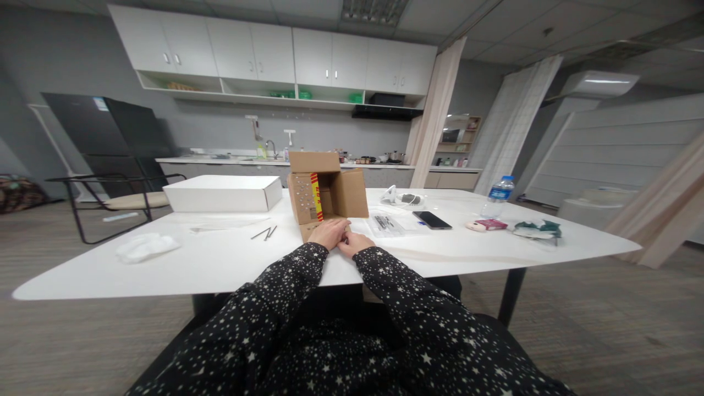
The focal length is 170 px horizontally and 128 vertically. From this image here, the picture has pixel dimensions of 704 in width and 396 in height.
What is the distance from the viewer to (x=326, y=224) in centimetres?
44.8

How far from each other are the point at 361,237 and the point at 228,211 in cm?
60.5

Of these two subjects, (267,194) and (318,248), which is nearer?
(318,248)

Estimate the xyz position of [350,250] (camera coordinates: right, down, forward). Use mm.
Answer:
(-2, 156, 406)

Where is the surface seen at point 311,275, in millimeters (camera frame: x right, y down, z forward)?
(-77, 191, 333)

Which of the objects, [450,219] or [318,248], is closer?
[318,248]

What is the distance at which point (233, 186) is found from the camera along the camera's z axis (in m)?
0.673

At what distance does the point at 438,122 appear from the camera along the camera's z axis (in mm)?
2056

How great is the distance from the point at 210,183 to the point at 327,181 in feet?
1.557

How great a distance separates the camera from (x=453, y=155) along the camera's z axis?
10.681ft

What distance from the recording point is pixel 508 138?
238.7 cm

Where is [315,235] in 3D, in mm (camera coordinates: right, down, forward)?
(-90, 114, 431)

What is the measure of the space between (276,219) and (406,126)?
2832mm

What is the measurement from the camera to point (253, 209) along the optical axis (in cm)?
69.0

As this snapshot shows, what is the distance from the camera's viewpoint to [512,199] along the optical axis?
397.4 cm

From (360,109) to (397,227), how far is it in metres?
2.249

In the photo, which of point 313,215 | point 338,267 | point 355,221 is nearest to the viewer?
point 338,267

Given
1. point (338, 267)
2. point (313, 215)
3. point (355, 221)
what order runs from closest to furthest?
point (338, 267), point (313, 215), point (355, 221)

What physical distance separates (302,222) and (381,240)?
242 mm

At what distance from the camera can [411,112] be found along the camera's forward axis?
2.294 meters

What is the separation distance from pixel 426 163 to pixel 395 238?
215.1 cm

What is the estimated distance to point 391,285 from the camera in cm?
30.6
